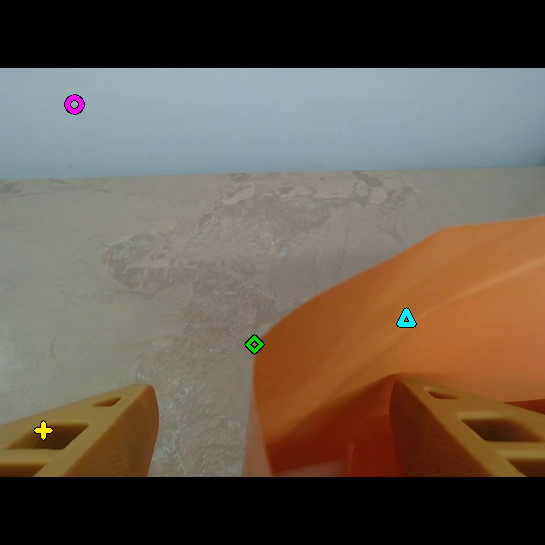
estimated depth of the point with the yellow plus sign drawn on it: 7.1cm
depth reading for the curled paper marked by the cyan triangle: 8.5cm
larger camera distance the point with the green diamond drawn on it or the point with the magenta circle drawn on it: the point with the magenta circle drawn on it
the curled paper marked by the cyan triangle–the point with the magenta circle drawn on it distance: 47.3cm
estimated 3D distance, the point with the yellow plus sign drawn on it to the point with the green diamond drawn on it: 21.6cm
